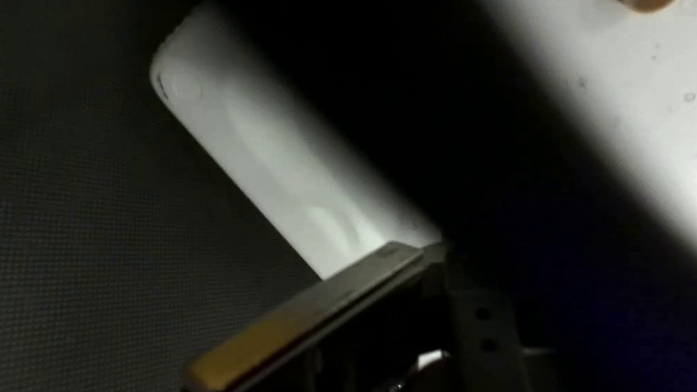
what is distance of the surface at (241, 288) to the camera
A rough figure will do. 26 cm
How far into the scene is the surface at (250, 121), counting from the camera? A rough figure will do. 23 cm
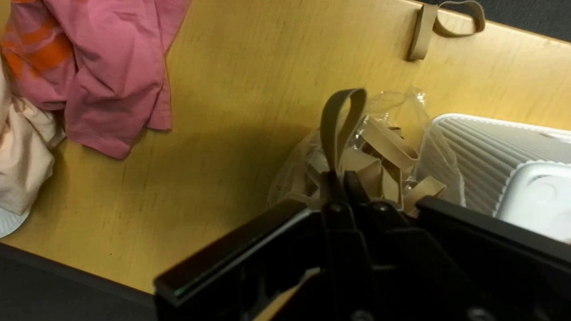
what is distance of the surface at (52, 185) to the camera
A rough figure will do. 45 cm
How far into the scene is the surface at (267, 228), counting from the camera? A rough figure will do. 11 cm
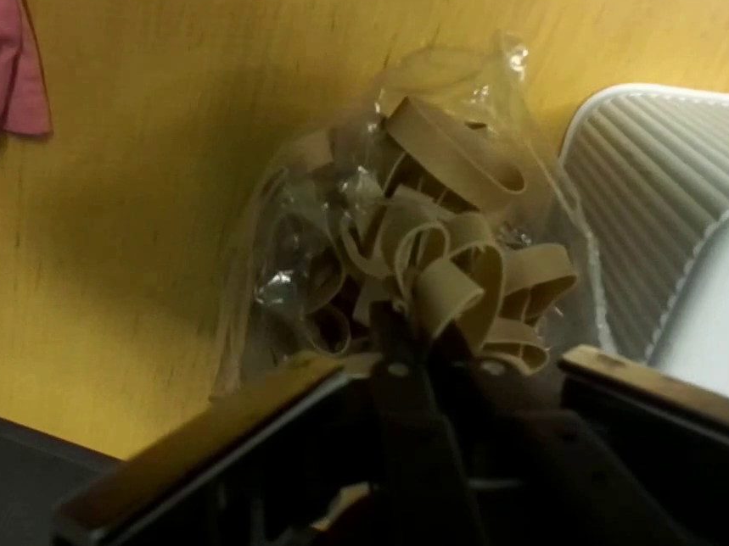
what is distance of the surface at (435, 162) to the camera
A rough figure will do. 19 cm
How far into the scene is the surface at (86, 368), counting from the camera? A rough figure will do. 44 cm
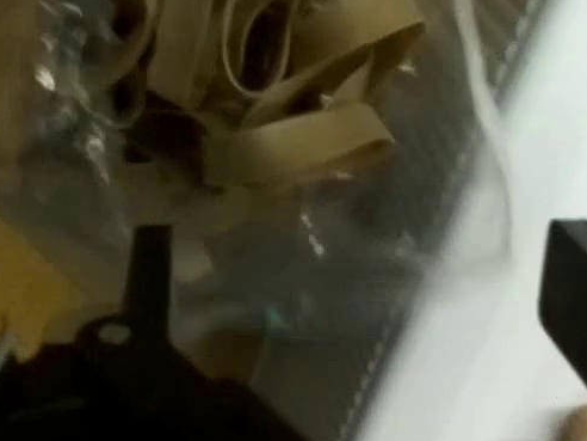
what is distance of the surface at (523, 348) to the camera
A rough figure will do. 25 cm
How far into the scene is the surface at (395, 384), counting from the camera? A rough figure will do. 26 cm
